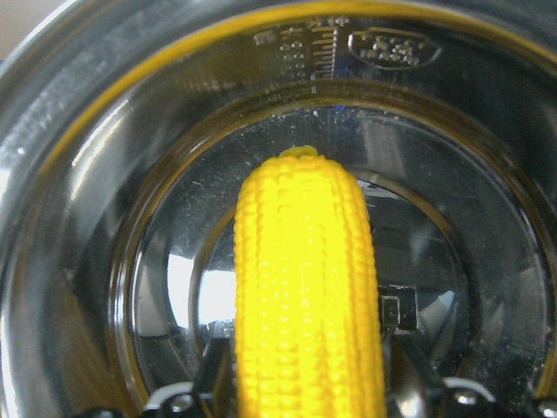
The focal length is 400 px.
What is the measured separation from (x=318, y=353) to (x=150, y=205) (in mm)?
100

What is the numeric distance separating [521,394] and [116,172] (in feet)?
0.612

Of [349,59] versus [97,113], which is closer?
[97,113]

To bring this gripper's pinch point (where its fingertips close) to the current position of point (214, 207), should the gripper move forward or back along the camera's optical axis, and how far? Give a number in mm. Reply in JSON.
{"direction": "forward", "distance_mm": 36}

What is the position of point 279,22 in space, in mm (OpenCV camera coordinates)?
(0, -59, 127)

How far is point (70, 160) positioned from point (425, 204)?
5.90 inches

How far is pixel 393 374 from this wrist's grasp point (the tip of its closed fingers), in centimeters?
3.2

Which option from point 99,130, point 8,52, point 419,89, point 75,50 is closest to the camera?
point 75,50

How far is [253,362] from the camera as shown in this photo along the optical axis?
136mm

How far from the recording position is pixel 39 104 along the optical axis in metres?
0.116

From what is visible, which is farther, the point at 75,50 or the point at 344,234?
the point at 344,234

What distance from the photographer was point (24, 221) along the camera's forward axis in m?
0.126

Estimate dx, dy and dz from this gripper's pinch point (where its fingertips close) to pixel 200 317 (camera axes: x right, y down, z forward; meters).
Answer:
(-0.051, -0.005, 0.040)

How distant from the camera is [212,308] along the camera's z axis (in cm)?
20.1

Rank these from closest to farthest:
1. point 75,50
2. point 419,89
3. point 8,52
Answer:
1. point 75,50
2. point 419,89
3. point 8,52

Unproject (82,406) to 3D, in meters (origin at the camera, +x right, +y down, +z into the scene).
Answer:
(-0.075, 0.075, 0.154)

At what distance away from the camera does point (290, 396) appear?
0.426 feet

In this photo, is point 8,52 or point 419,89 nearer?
point 419,89

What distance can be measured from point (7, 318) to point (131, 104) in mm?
79

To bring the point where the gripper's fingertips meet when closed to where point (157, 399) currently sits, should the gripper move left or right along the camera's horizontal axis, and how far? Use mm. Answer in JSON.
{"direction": "left", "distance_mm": 47}

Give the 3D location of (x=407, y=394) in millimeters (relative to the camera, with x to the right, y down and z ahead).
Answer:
(43, 61, 134)

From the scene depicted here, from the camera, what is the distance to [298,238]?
139 mm

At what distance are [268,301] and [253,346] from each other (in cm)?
1.6

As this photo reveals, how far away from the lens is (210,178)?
0.191 m

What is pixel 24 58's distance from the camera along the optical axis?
0.110m

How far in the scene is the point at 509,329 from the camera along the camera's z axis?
0.577ft

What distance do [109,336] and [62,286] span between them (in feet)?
0.127
